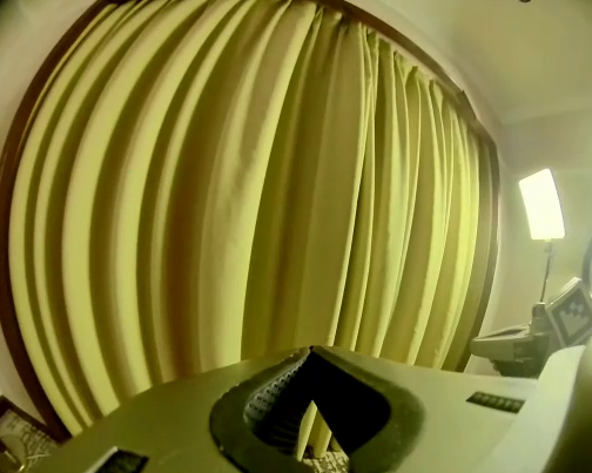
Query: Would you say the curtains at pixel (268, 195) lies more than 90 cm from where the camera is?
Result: No
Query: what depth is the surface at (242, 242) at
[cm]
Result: Approximately 45.5 cm
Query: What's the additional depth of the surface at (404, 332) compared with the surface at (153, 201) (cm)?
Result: Approximately 30.4 cm
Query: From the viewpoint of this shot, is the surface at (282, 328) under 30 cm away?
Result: No
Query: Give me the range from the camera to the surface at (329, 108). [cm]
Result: Approximately 57.4 cm
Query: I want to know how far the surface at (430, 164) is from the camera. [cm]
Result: Approximately 76.7 cm
